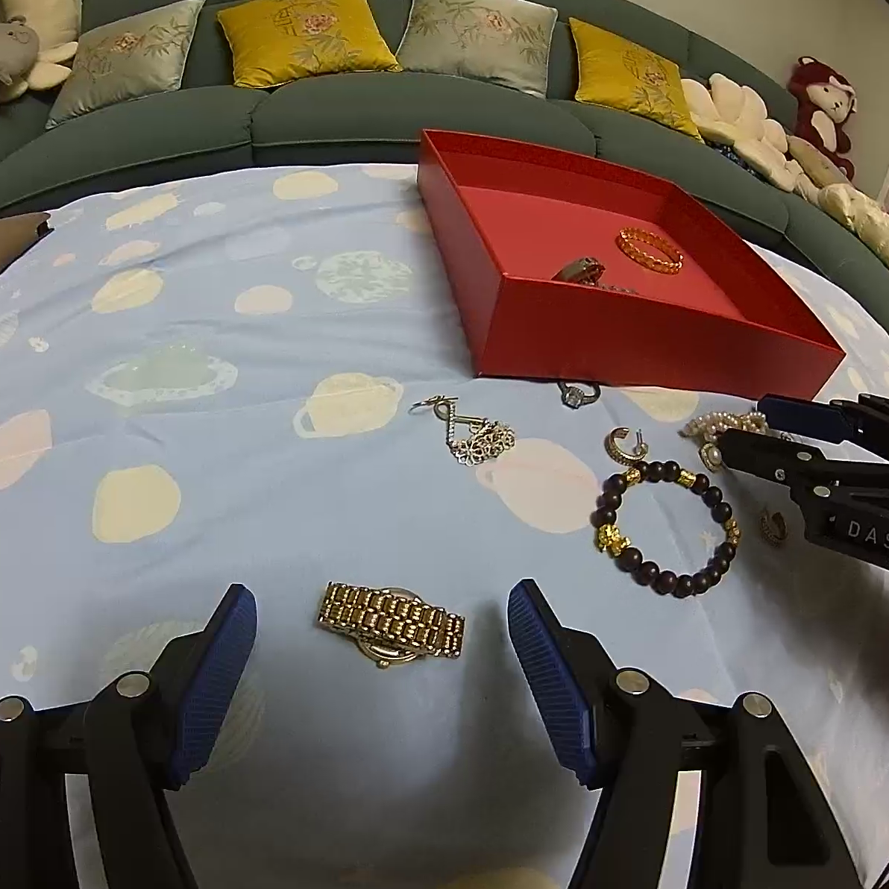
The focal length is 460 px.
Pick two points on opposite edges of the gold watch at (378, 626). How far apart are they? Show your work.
Physical span ≈ 4.1 cm
Opposite edges: (317, 621), (463, 635)
Span in pixels = √((463 - 317)² + (635 - 621)²) = 147 px
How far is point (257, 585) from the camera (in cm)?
13.1
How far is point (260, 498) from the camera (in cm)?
14.8
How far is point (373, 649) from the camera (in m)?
0.121
